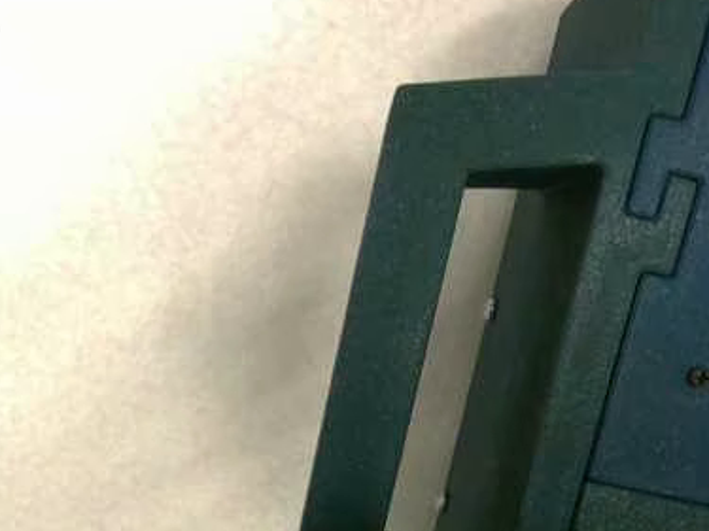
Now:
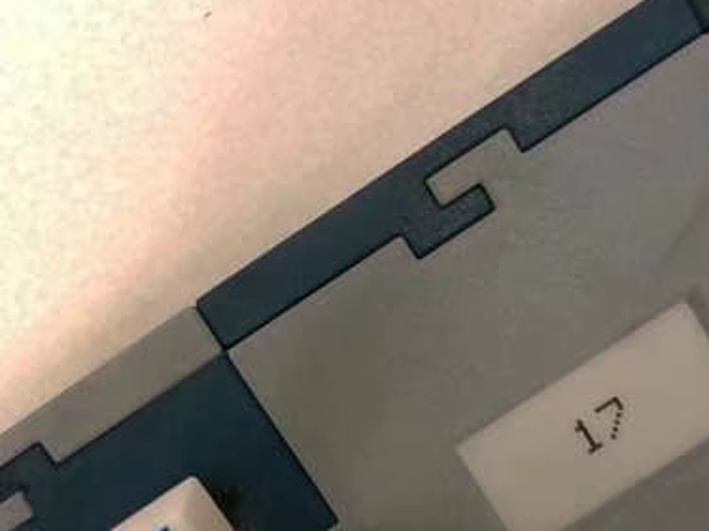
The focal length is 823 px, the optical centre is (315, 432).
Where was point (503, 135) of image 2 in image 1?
out of view
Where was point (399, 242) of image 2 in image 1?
out of view
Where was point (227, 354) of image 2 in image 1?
out of view
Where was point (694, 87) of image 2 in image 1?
out of view
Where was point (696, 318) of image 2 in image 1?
out of view
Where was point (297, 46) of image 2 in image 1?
out of view
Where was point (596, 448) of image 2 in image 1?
out of view
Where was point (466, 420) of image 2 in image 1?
out of view
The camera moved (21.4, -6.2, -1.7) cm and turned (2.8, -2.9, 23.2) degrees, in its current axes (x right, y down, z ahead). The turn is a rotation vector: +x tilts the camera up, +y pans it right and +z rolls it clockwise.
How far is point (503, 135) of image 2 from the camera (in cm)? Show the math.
In image 1: out of view, so can't triangulate
Depth by eye ~ 14.0 cm
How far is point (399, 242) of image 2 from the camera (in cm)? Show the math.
In image 1: out of view, so can't triangulate
Depth by eye ~ 14.3 cm
